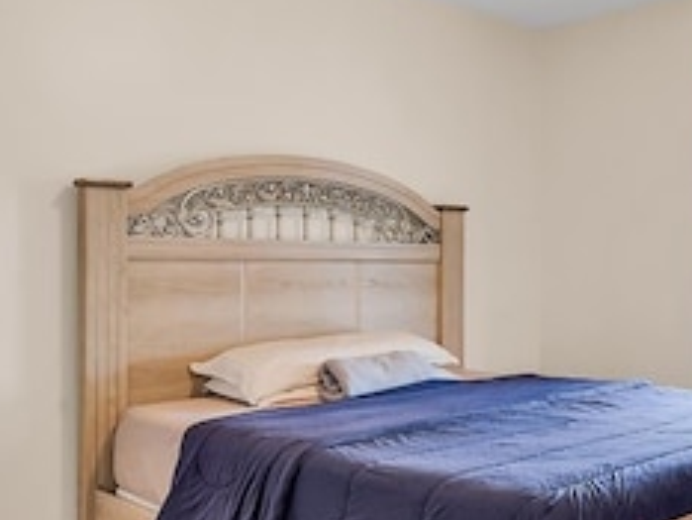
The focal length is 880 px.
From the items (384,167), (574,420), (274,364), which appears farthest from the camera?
(384,167)

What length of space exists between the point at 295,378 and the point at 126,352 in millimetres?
603

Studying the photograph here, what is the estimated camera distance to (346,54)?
416 centimetres

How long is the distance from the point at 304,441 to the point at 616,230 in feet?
7.86

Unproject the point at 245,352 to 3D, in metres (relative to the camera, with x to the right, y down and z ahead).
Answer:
(-0.34, 0.34, 3.57)

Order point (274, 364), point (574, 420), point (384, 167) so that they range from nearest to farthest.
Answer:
point (574, 420), point (274, 364), point (384, 167)

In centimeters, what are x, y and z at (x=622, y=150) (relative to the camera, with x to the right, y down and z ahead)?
(140, -56, 432)

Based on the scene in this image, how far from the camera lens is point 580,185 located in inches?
180

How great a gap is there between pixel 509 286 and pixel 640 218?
83 centimetres

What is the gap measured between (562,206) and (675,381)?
45.7 inches

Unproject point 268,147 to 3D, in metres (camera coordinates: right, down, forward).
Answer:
(-0.29, -0.48, 3.94)

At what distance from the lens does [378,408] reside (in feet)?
10.1

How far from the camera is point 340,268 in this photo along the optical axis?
404cm

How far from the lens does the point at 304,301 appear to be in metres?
3.93

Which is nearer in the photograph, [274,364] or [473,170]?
[274,364]

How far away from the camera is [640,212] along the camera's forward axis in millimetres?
4230

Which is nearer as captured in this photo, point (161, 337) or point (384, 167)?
point (161, 337)

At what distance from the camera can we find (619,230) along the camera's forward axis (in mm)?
4342

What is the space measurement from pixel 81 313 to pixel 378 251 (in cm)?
127

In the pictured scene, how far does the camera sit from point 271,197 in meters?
3.89

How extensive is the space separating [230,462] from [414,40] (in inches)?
94.2

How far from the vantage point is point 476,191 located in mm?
4600

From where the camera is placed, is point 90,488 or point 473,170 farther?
point 473,170
